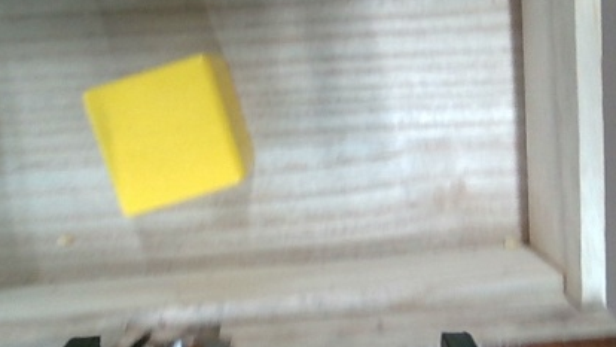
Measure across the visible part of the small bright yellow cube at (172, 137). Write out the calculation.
True size ≈ 5.0 cm
Edges: (150, 68), (192, 198)
Size in pixels = √((192 - 150)² + (198 - 68)²) = 137 px
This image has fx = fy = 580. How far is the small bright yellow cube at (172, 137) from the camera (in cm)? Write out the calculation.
Depth = focal length × true size / size in pixels = 580 × 5.0 / 137 = 21.2 cm
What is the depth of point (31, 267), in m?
0.267
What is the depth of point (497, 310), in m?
0.218
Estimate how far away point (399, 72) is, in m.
0.258
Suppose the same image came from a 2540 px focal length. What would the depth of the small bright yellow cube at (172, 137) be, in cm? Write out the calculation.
Depth = focal length × true size / size in pixels = 2540 × 5.0 / 137 = 92.7 cm
